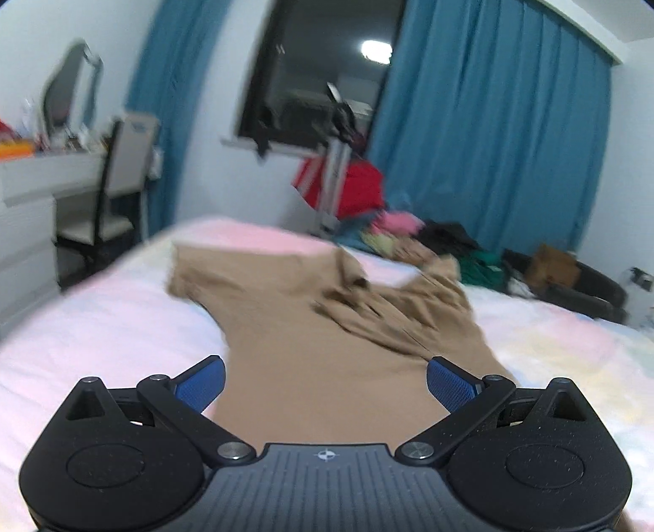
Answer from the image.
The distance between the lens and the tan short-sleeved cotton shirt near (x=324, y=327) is 0.37 m.
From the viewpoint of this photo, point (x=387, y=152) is 1.56 m away.
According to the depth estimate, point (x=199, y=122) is 1.63 m from the camera.
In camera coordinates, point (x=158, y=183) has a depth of 1.65 m.
